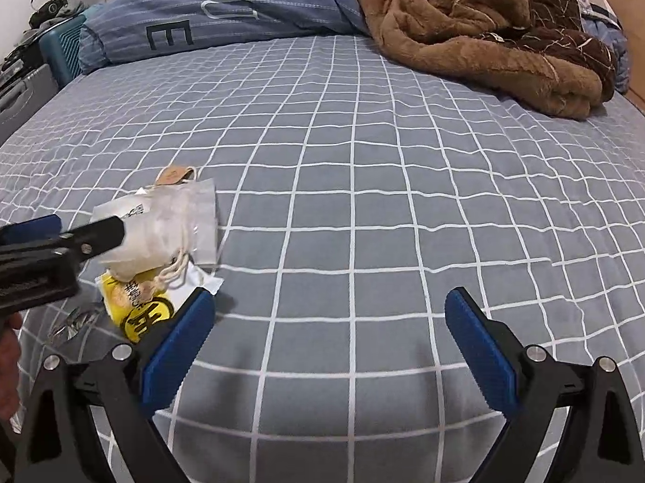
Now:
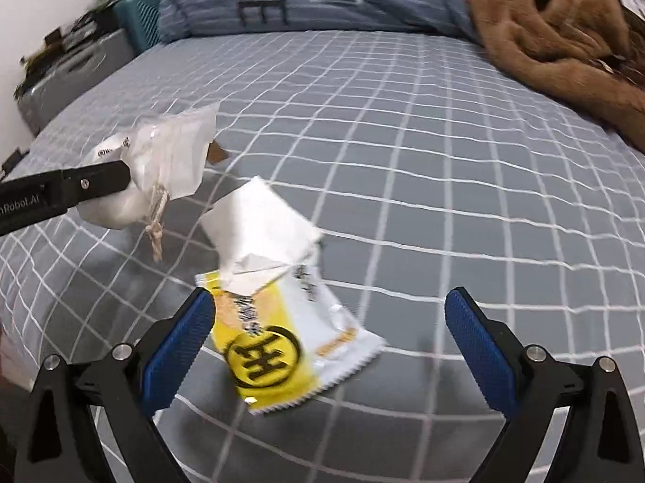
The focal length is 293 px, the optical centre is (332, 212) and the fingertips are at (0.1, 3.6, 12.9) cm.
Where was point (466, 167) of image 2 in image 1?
[320, 152]
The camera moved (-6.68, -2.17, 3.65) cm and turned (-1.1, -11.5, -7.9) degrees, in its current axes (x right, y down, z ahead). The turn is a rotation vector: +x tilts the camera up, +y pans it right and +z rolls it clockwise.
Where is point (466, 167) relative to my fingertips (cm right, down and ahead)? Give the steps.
Match in image 1: (320, 152)
Lens distortion: too large to triangulate
Estimated depth ≈ 24.8 cm
Right of the camera ≈ 12.4 cm
Down from the camera ≈ -4.1 cm
From the fingertips = (right, down, depth) - fingertips = (12.4, -4.1, 24.8) - (0.1, 3.6, 12.9) = (12.3, -7.7, 11.9) cm
Is that point where the fingertips would close? no
